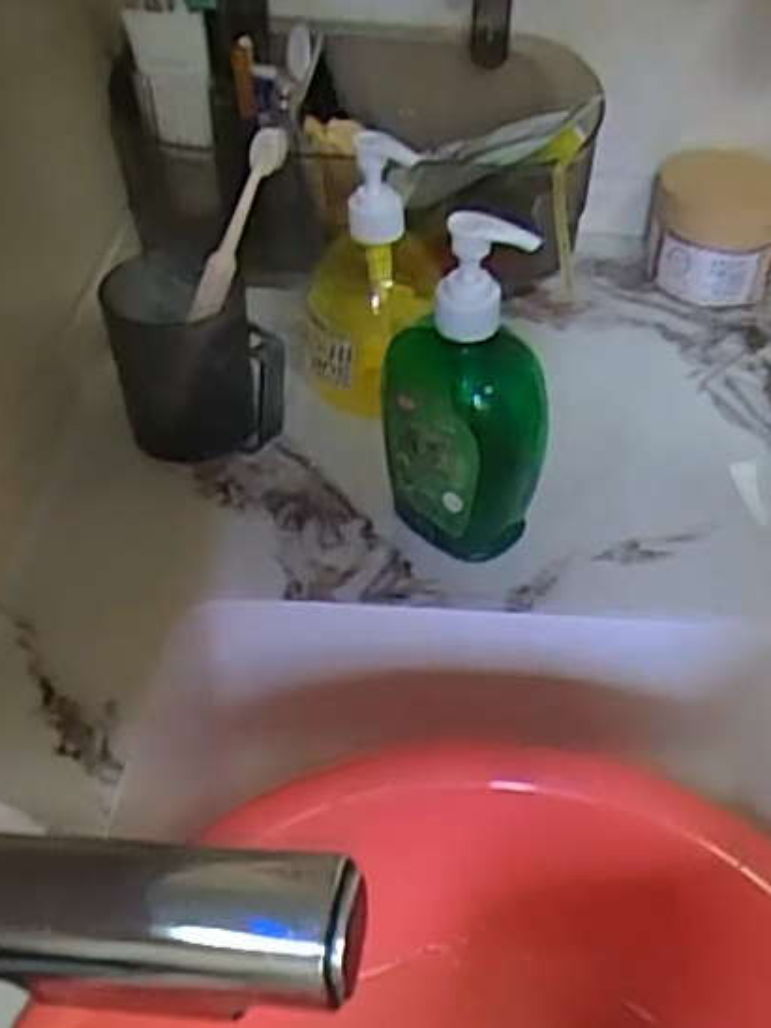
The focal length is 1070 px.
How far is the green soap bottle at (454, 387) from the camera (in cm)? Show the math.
Edges: (454, 212), (474, 561)
Real span ≈ 17.4 cm
Span in the image = sqrt((474 - 454)^2 + (561 - 212)^2) = 350 px
Distance from the camera = focal length * real span / span in the image = 1070 * 17.4 / 350 = 53.2 cm
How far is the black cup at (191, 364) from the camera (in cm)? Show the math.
Edges: (180, 251), (180, 463)
Real span ≈ 12.3 cm
Span in the image = 463 - 251 = 212 px
Distance from the camera = focal length * real span / span in the image = 1070 * 12.3 / 212 = 62.1 cm
